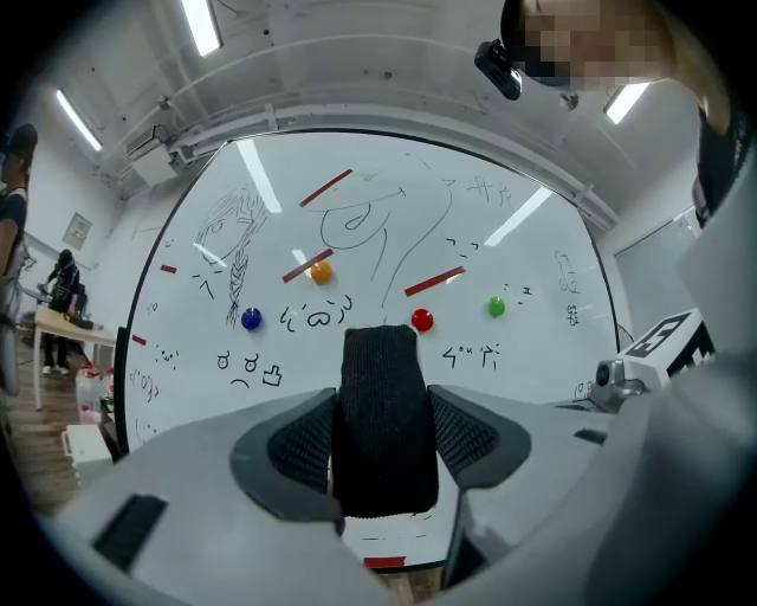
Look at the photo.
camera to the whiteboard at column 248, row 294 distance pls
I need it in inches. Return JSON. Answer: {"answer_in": 8.6}
